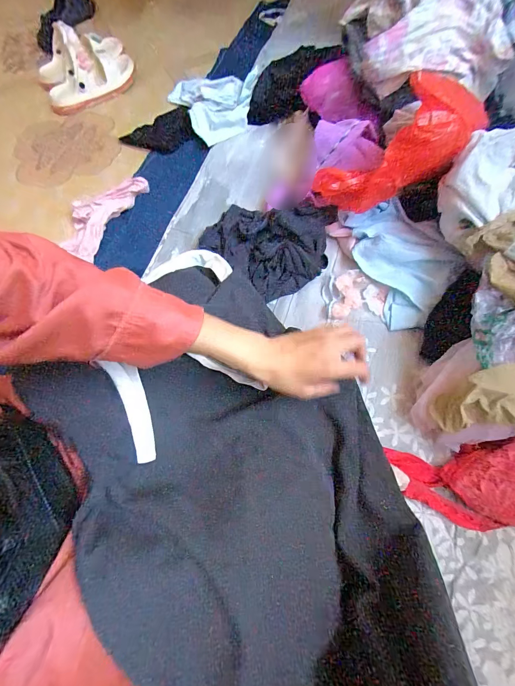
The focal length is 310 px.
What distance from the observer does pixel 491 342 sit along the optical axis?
0.406 metres

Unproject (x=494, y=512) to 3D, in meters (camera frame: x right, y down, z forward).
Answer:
(0.323, 0.231, 0.425)

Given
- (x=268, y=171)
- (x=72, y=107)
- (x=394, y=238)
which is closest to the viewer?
(x=394, y=238)

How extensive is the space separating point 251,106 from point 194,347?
75.6 cm

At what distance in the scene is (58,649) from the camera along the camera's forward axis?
0.938ft

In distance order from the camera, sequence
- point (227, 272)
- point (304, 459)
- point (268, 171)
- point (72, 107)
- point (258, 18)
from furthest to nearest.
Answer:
1. point (258, 18)
2. point (72, 107)
3. point (268, 171)
4. point (227, 272)
5. point (304, 459)

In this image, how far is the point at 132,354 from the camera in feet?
1.064

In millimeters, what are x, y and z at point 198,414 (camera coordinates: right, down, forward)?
(-78, 96, 414)

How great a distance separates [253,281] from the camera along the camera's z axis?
1.966ft

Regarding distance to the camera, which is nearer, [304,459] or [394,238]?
[304,459]

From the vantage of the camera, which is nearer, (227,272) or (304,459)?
(304,459)

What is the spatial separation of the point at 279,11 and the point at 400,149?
100.4 cm

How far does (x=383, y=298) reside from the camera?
0.573 metres

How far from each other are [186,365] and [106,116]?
0.907 meters

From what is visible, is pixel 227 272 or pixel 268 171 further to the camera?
pixel 268 171

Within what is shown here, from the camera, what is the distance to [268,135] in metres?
0.792

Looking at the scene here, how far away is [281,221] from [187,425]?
1.384 ft

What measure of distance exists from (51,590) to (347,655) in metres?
0.292

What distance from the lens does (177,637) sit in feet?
0.999

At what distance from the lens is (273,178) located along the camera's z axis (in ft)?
2.413

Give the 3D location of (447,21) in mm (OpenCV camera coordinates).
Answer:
(302, -512, 495)

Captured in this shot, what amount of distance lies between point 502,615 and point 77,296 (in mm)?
628

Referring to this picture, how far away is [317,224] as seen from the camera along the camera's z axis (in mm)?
592
